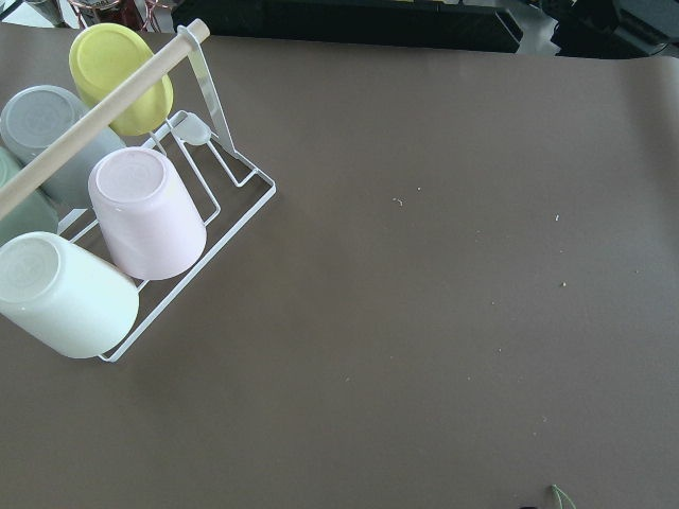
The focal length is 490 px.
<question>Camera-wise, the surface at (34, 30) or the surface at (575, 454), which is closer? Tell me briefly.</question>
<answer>the surface at (575, 454)</answer>
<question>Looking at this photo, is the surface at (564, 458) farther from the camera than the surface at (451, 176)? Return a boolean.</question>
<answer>false</answer>
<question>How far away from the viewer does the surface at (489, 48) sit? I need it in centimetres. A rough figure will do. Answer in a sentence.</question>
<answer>I'd say 57 cm.</answer>
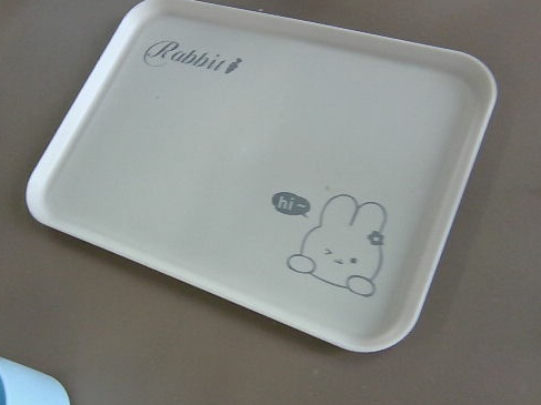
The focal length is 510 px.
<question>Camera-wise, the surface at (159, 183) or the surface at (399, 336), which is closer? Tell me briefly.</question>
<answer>the surface at (399, 336)</answer>
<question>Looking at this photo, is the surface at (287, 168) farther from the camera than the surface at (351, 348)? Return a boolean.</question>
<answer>true</answer>
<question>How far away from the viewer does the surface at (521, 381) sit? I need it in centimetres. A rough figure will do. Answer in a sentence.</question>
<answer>I'd say 30 cm.</answer>
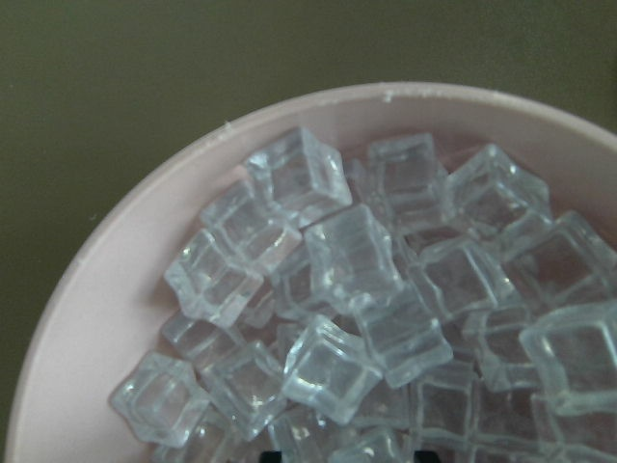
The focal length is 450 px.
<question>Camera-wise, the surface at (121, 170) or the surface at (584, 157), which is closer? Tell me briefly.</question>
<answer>the surface at (584, 157)</answer>
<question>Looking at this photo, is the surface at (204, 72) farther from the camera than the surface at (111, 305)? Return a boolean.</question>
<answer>true</answer>
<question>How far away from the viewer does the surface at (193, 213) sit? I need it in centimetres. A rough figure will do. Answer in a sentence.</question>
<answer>I'd say 14 cm.</answer>
